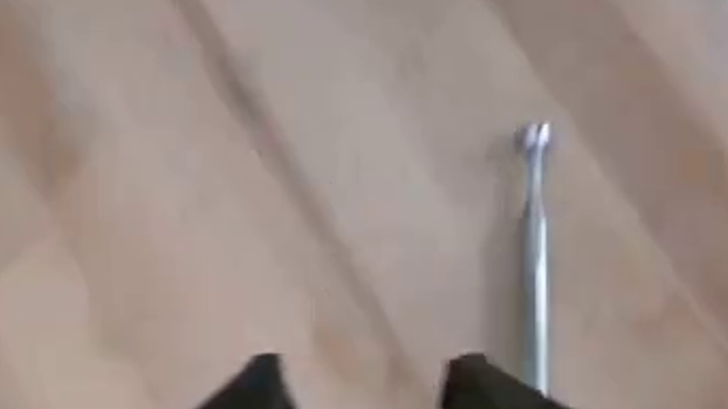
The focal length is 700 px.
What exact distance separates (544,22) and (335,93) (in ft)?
0.232

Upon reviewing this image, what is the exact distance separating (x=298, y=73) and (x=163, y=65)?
0.055m

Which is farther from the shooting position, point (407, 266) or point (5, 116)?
point (5, 116)

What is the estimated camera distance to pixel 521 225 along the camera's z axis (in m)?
0.225

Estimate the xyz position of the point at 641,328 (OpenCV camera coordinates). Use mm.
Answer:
(83, 38, 214)

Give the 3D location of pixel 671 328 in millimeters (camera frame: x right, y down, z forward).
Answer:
(91, 38, 212)

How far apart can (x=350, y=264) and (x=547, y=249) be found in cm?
6.4

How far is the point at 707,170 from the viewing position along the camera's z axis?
0.212m

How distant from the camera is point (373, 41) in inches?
9.48

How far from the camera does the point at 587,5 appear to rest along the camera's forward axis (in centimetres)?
22.4

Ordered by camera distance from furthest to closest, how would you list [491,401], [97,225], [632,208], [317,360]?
[97,225], [317,360], [632,208], [491,401]

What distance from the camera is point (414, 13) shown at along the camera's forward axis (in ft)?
0.780

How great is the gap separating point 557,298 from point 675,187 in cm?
4.7

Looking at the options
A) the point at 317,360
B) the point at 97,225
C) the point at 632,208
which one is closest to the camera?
the point at 632,208

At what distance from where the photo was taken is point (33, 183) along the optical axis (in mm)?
275

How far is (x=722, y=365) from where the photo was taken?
8.19 inches

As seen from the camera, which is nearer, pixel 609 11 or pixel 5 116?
pixel 609 11

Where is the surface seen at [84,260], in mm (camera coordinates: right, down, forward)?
(-111, 22, 266)

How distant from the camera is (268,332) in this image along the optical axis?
245 millimetres

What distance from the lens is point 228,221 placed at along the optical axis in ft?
0.824

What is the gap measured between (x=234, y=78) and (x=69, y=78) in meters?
0.073

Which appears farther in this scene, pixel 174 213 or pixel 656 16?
pixel 174 213

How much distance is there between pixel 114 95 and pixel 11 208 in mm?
67
